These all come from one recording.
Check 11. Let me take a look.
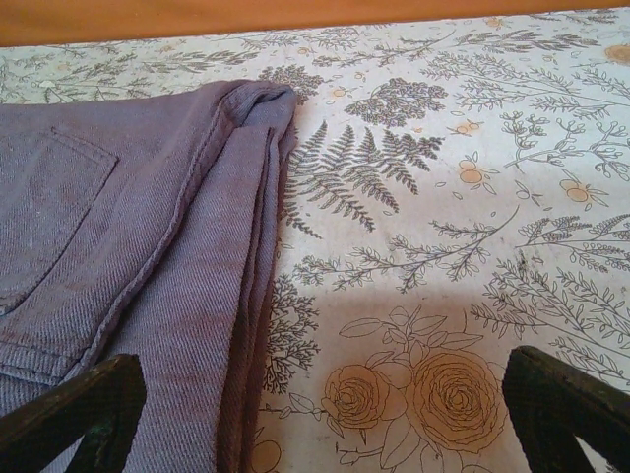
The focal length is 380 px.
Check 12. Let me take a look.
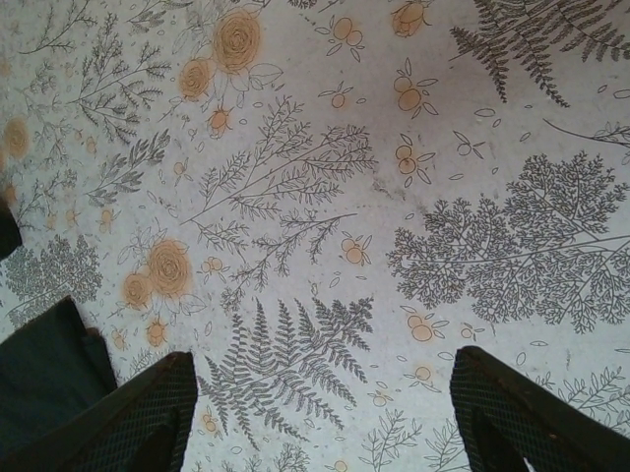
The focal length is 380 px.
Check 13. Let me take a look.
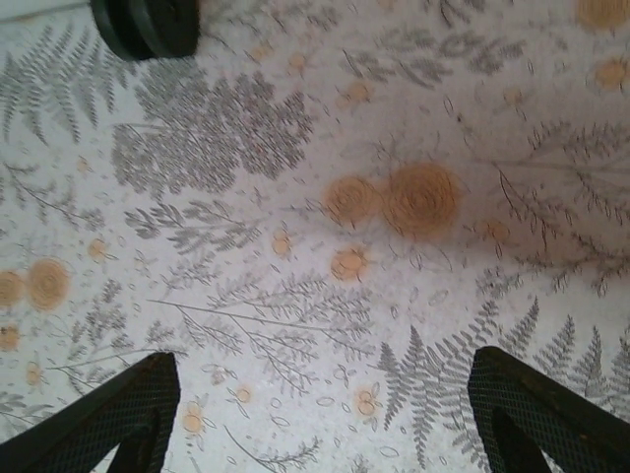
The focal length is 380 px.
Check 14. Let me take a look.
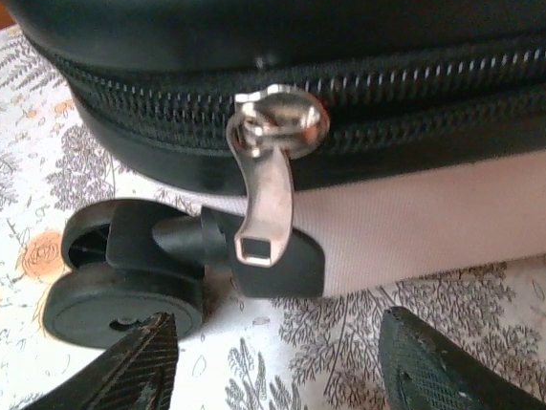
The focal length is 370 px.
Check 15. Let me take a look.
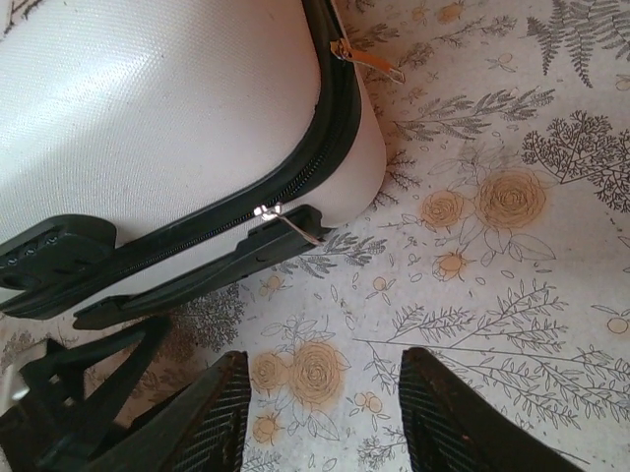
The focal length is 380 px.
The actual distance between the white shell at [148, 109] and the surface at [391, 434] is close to 0.219 m.
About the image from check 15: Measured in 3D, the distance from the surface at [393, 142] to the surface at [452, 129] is 0.043 m.
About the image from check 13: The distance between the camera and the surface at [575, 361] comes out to 0.197 m.
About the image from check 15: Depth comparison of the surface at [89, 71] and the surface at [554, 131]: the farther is the surface at [554, 131].
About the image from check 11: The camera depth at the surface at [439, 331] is 0.173 m.
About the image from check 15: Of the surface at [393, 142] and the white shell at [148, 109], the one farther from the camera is the surface at [393, 142].
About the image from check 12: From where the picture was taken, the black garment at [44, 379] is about 0.341 m away.
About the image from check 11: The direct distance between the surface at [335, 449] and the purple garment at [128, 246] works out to 0.126 m.
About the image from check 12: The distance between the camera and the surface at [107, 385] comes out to 0.324 m.
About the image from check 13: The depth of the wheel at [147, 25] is 0.226 m.
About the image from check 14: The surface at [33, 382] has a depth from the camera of 0.161 m.
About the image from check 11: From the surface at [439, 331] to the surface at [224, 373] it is 0.095 m.
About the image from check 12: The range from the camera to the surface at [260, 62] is 0.251 m.
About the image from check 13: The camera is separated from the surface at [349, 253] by 0.231 m.
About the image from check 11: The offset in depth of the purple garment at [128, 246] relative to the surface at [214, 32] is -0.197 m.
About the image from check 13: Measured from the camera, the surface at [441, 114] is 0.224 m away.
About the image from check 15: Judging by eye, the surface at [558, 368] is 0.201 m from the camera.
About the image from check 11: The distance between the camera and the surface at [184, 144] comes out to 0.211 m.
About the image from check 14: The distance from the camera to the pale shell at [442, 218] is 0.101 m.
